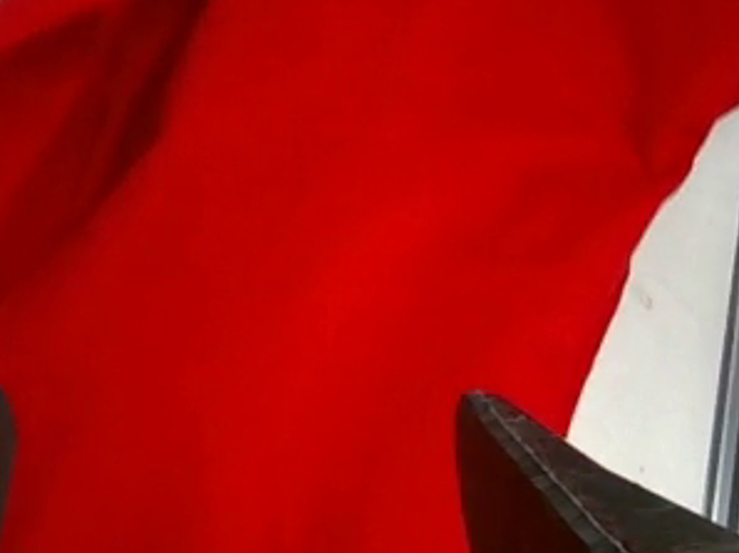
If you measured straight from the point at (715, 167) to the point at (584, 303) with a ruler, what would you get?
Approx. 17 centimetres.

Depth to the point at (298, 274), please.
Approx. 27 centimetres.

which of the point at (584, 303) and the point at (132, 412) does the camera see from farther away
The point at (584, 303).

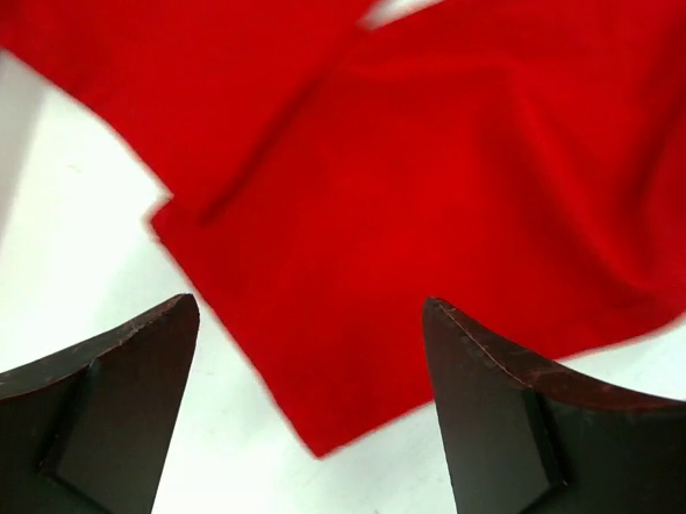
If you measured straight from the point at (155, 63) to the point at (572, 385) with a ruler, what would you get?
Approx. 25 centimetres.

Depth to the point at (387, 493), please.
Approx. 27 centimetres.

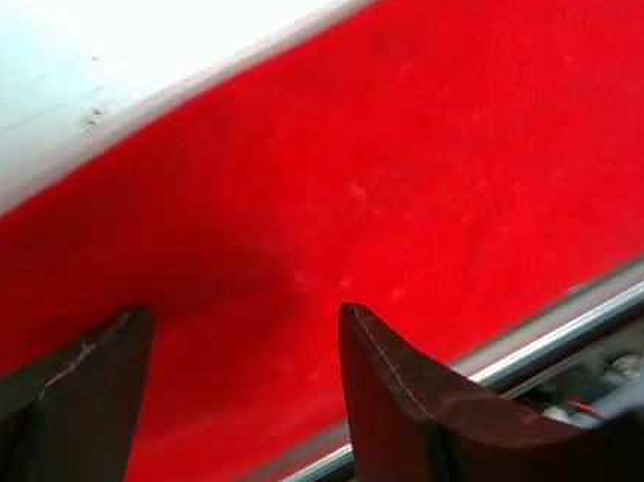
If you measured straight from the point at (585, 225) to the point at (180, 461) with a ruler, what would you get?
Approx. 17 centimetres.

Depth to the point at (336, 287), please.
Approx. 18 centimetres.

